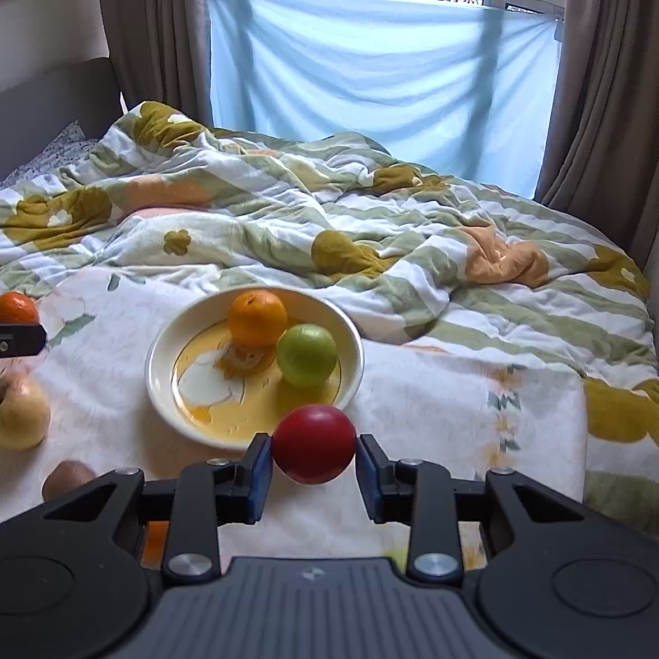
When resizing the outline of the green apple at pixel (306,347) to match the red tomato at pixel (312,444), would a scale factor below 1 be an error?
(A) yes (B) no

B

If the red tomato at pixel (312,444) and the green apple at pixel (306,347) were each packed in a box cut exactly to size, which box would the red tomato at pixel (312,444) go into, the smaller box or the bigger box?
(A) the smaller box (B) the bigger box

A

